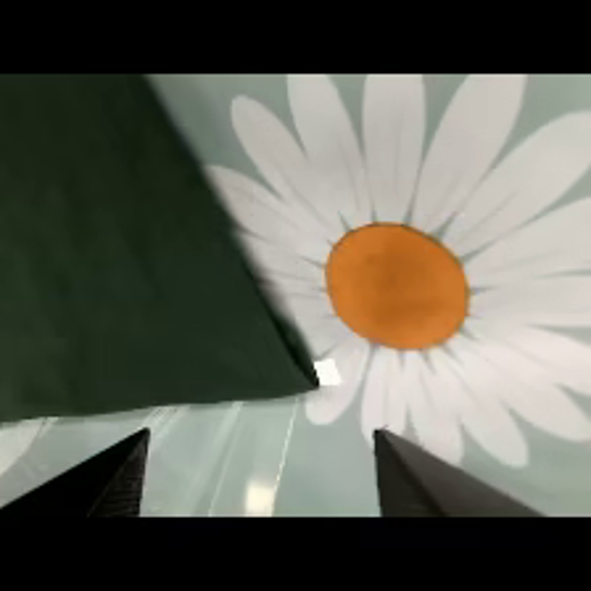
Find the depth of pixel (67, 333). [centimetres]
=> I'd say 25.7 centimetres.
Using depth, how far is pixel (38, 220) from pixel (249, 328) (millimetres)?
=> My estimate is 88 millimetres.
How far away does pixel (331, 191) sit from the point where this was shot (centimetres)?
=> 16.2 centimetres.
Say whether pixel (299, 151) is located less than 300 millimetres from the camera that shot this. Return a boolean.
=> true
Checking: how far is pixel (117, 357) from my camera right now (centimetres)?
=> I'd estimate 25.1 centimetres.
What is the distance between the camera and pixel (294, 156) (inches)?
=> Somewhere near 6.3 inches.
